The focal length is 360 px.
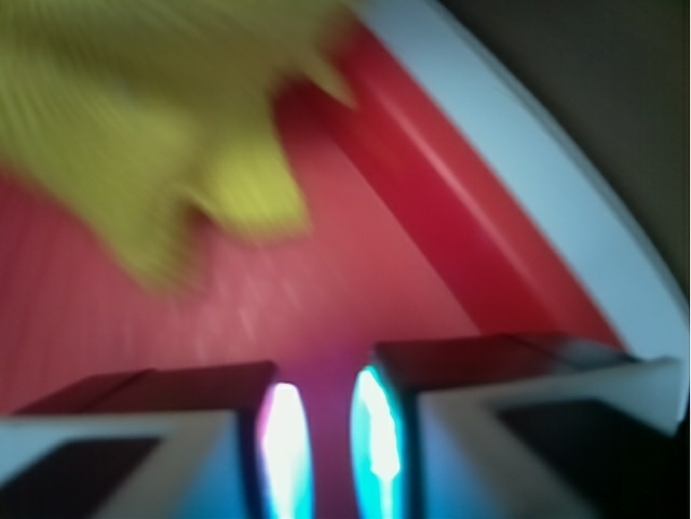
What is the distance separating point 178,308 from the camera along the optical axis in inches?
3.14

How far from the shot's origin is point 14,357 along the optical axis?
73 millimetres

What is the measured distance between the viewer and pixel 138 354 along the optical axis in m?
0.08

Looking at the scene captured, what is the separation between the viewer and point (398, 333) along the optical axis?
0.272 ft

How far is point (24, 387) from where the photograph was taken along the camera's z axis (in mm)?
72

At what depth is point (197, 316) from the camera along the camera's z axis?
0.261ft

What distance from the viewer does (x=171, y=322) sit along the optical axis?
79 millimetres

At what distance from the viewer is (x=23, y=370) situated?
7.3 centimetres
